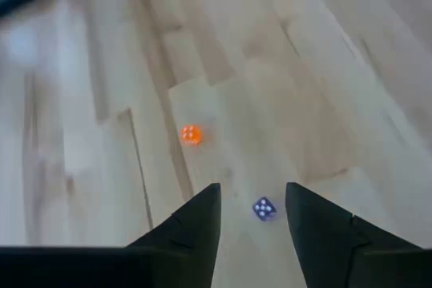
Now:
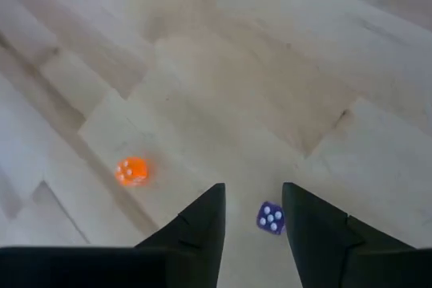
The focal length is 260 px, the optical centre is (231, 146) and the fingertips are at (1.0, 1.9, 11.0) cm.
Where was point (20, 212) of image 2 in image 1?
[106, 121]
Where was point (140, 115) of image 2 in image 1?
[214, 101]
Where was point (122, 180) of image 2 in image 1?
[183, 137]
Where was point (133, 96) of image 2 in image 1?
[216, 87]
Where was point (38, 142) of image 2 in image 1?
[138, 82]
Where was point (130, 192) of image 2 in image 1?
[182, 148]
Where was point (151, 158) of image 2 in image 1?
[206, 132]
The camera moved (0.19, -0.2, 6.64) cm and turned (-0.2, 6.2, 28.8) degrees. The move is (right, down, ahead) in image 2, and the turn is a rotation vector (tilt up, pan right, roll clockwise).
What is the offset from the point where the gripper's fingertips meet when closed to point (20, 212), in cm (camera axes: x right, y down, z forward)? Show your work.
In image 1: (106, 121)
Lens distortion: small
Without the rotation = (106, 121) rotated by (0.2, -6.2, -28.8) degrees = (74, 193)
Disparity in x = 74 - 20 = 54 px
Pixels from centre = 74 - 231 = -157 px
Depth = (focal length * move right - pixels from centre * move ahead) / disparity = (260 * 0.19 - (-157) * 6.64) / 54 = (49.4 - (-1042.48)) / 54 = 1091.88 / 54 = 20.2 cm
Right of the camera ≈ -16.6 cm
Down from the camera ≈ 5.1 cm
From the fingertips = (right, down, depth) - fingertips = (-16.6, 5.1, 20.2) - (1.0, 1.9, 11.0) = (-17.6, 3.2, 9.2) cm
Between the fingers? no
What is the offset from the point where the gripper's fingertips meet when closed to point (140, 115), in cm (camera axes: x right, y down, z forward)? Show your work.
In image 1: (214, 101)
Lens distortion: small
Without the rotation = (214, 101) rotated by (0.2, -6.2, -28.8) degrees = (166, 120)
Disparity in x = 166 - 140 = 26 px
Pixels from centre = 166 - 231 = -65 px
Depth = (focal length * move right - pixels from centre * move ahead) / disparity = (260 * 0.19 - (-65) * 6.64) / 26 = (49.4 - (-431.6)) / 26 = 481 / 26 = 18.5 cm
Right of the camera = (x - centre x) * depth / focal length = (140 - 231) * 18.5 / 260 = -6.5 cm
Down from the camera = (y - centre y) * depth / focal length = (115 - 146) * 18.5 / 260 = -2.2 cm
From the fingertips = (right, down, depth) - fingertips = (-6.5, -2.2, 18.5) - (1.0, 1.9, 11.0) = (-7.5, -4.1, 7.5) cm
Between the fingers? no
